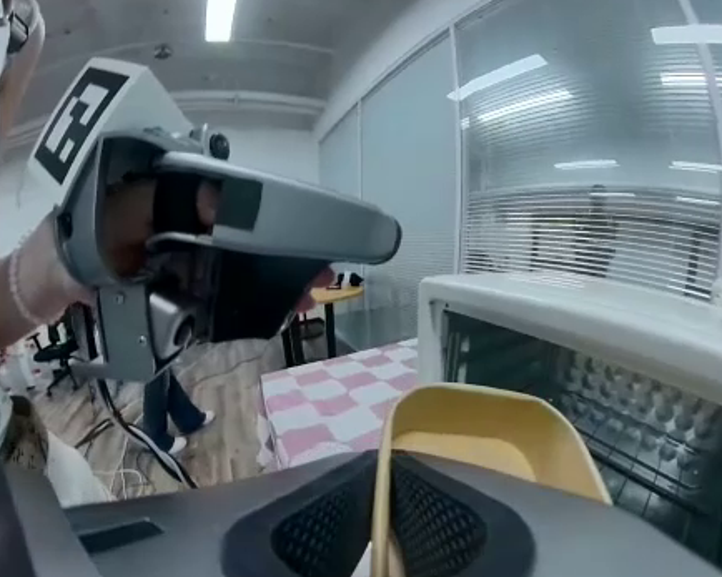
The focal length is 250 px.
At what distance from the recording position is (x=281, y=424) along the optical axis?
40.5cm

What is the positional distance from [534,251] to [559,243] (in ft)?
0.366

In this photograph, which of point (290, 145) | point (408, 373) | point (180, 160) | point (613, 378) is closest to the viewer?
point (180, 160)

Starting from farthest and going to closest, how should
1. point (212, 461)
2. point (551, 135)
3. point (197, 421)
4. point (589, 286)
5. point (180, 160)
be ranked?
point (197, 421)
point (212, 461)
point (551, 135)
point (589, 286)
point (180, 160)

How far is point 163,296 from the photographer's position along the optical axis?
11.1 centimetres

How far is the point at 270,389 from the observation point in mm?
528

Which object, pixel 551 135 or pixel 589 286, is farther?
pixel 551 135

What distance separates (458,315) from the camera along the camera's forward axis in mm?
226

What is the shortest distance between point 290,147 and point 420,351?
347.3 centimetres

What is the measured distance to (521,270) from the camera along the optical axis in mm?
942

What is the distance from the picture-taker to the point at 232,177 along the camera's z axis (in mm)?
86

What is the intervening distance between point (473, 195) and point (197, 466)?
2.041 metres

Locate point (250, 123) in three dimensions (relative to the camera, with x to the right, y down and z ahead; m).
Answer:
(-1.373, -2.047, 2.804)

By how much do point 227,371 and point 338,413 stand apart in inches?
86.00

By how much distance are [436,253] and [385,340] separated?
89.9 centimetres

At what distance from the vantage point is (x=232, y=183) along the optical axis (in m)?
0.087

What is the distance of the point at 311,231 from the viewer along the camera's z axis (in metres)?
0.098

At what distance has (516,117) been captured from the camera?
0.870m

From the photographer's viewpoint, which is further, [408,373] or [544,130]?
[544,130]

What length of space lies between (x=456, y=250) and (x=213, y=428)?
1.840 m

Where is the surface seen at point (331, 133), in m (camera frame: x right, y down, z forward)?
(-0.343, -1.714, 2.640)

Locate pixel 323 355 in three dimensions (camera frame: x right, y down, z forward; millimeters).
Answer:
(-359, 616, 2289)

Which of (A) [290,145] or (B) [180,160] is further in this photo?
(A) [290,145]
